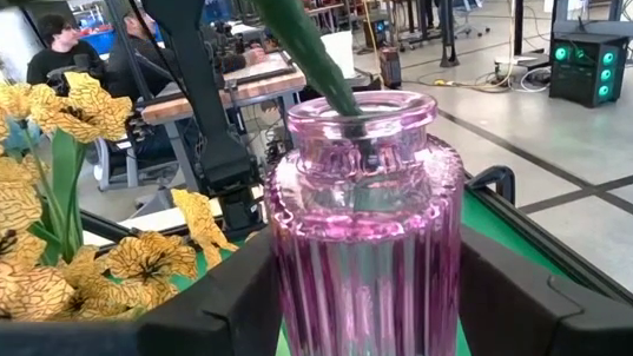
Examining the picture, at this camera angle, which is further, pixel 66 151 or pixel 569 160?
pixel 569 160

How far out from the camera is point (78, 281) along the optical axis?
162mm

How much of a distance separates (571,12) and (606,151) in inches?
58.63

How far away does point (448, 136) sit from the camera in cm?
283.5

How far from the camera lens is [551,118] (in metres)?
2.732

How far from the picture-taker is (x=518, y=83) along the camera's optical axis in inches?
135.26

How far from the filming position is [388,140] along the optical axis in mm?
81

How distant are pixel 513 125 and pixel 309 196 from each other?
3.050m

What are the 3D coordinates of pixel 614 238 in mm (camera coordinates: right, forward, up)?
(1262, 1575, -257)

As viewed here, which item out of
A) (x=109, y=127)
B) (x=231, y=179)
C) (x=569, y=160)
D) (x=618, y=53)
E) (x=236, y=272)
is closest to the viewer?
(x=236, y=272)

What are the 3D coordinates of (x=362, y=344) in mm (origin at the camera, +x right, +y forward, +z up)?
(10, 85, -37)

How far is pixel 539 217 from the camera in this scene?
1.800m

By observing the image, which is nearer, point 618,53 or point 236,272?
point 236,272

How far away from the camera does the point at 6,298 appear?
0.383 ft

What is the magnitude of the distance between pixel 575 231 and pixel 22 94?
1.983 metres

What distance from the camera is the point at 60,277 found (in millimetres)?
126

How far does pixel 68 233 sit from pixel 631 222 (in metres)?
2.097

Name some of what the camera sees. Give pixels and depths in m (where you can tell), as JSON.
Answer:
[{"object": "table", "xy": [231, 92], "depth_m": 1.761}, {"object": "ribbed pink glass vase", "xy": [367, 244]}, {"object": "green stem", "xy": [315, 44]}]
